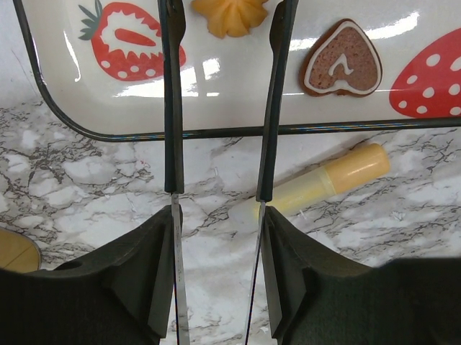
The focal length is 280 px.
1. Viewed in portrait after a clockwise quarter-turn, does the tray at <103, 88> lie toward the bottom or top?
top
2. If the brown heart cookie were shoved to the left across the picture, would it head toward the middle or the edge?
the middle
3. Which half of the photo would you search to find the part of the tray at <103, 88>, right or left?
left
